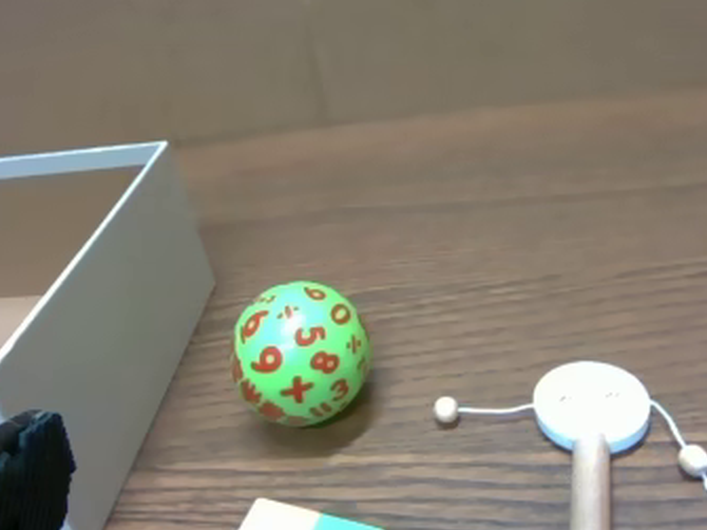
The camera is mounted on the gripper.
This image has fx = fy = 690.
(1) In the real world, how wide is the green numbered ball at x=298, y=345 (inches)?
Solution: roughly 2.4 inches
